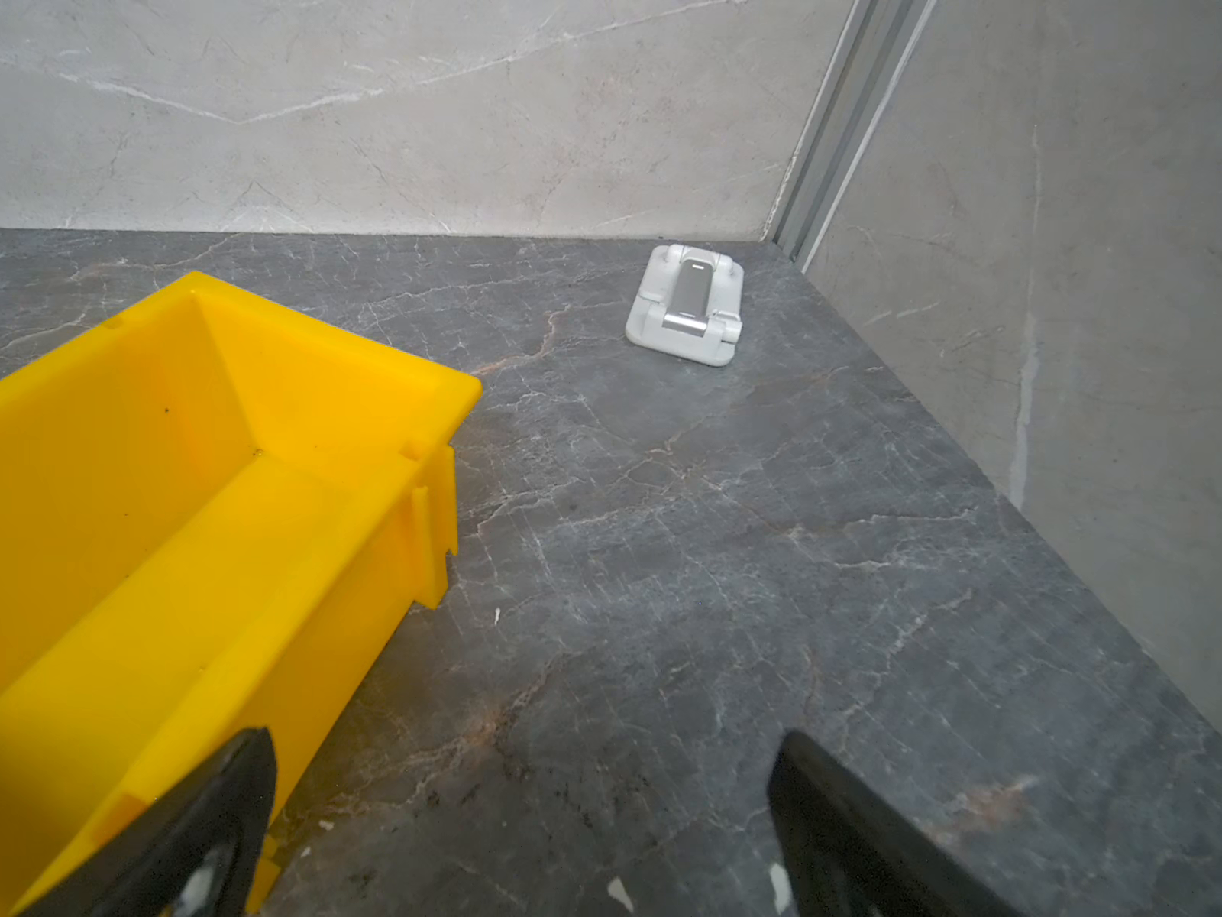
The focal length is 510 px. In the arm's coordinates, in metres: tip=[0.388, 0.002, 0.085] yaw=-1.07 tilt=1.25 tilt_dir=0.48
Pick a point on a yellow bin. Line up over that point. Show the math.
Yellow bin: at (130, 562)
Going straight down, the gripper lands at: (524, 846)
Error right in the picture: about -0.151 m
Error up in the picture: about 0.077 m
Picture right, in the arm's axes = (cos(yaw), sin(yaw)) = (cos(-1.07), sin(-1.07)) = (0.480, -0.877)
Picture up, in the arm's axes = (-sin(yaw), cos(yaw)) = (0.877, 0.480)
Move = error right * picture right + error up * picture up = -0.151 * (0.480, -0.877) + 0.077 * (0.877, 0.480) = (-0.005, 0.169) m
Target = tip + move = (0.388, 0.002) + (-0.005, 0.169) = (0.383, 0.171) m
Length of the move = sqrt((-0.005)^2 + 0.169^2) = 0.169 m
Lined up already (within 0.02 m)? 0.169 >= 0.02, so no
